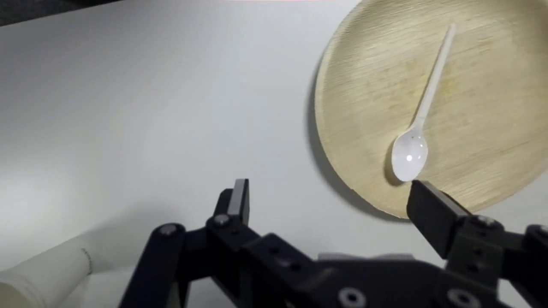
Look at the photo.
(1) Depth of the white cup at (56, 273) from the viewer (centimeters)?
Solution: 33.2
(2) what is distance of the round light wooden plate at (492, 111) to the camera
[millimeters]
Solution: 309
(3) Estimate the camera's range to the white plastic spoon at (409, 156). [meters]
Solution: 0.317
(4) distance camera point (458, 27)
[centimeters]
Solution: 29.7
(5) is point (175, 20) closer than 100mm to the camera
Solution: no
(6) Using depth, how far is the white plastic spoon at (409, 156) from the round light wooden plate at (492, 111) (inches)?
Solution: 3.8
